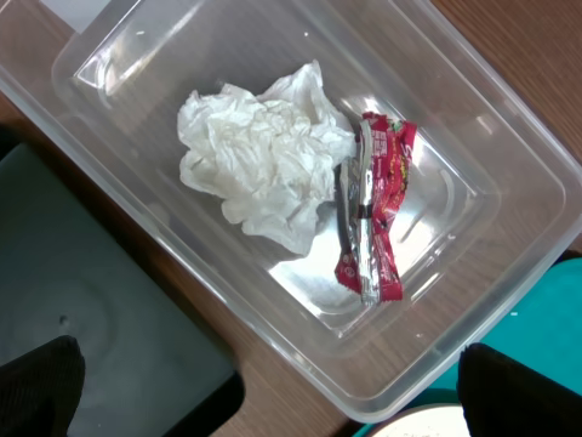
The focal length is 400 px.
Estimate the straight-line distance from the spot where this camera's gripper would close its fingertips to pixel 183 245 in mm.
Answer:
137

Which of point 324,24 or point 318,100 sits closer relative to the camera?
point 318,100

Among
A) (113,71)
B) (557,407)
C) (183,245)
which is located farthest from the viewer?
(113,71)

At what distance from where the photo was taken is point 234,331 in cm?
32.0

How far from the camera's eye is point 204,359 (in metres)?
0.318

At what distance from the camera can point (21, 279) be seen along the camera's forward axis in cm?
30.5

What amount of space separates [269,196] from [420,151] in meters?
0.131

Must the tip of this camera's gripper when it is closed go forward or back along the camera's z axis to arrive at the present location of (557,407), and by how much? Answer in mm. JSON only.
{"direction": "back", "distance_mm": 28}

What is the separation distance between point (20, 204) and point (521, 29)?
419mm

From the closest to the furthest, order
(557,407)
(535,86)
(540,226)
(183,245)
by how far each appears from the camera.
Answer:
(557,407) → (183,245) → (540,226) → (535,86)

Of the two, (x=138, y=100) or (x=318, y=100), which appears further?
(x=138, y=100)

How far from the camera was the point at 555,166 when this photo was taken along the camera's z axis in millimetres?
217

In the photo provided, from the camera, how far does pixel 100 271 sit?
0.308 metres

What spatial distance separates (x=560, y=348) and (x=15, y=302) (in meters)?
0.451

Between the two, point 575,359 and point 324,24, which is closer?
point 324,24

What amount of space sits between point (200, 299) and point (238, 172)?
0.117m

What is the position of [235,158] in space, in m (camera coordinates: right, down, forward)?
(-0.037, -0.040, 0.261)

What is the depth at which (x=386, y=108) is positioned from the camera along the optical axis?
309 millimetres

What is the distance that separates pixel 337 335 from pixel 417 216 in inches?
4.54

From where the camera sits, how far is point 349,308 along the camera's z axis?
32.0 cm

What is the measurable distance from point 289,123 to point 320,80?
1.62 inches

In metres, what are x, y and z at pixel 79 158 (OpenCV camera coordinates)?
(-0.110, -0.031, 0.200)

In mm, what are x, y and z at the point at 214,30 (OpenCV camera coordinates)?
(-59, -143, 298)

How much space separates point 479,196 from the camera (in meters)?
0.316

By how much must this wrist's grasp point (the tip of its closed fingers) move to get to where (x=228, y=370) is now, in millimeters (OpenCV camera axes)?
(-46, 91, 225)

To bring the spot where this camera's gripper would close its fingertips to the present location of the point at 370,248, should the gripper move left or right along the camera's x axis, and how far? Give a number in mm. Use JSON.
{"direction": "right", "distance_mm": 61}

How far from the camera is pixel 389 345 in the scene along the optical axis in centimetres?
32.3
